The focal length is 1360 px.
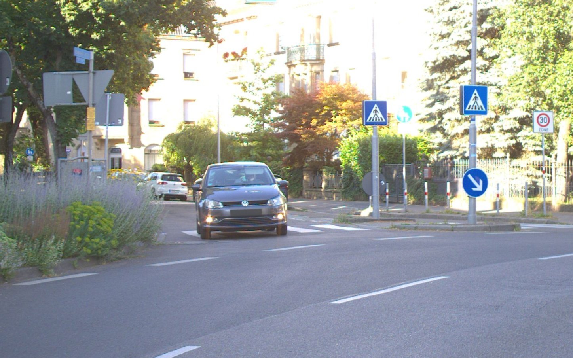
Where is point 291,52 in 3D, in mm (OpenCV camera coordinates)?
(316, -7413, 79962)

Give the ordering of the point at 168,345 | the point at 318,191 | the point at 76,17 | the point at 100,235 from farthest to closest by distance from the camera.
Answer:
1. the point at 318,191
2. the point at 76,17
3. the point at 100,235
4. the point at 168,345

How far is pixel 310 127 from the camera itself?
2470 inches

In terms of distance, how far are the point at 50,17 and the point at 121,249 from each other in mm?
20337

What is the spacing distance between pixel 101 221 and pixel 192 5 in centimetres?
1885

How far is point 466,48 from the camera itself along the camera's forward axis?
46762mm

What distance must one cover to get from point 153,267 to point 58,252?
51.7 inches

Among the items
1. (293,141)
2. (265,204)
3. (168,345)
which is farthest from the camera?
(293,141)

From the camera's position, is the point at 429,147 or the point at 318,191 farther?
the point at 318,191

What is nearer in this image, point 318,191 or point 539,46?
point 539,46

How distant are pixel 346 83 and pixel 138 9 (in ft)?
91.4

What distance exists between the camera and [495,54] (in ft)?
135

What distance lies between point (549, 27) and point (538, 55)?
10.5 feet

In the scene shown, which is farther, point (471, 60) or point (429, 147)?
point (429, 147)

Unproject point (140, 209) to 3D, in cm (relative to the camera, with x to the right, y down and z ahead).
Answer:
(-218, 45, 2030)

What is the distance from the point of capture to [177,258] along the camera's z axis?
1926 centimetres

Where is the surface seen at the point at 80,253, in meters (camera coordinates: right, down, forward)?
(-2.81, 1.01, 18.63)

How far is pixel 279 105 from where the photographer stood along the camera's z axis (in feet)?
239

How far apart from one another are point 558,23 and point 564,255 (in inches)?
866

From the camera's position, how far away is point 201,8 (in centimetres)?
3907

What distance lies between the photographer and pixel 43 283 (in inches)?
612

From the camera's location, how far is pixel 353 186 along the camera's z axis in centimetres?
5930

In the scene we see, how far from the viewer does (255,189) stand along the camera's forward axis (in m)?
25.3
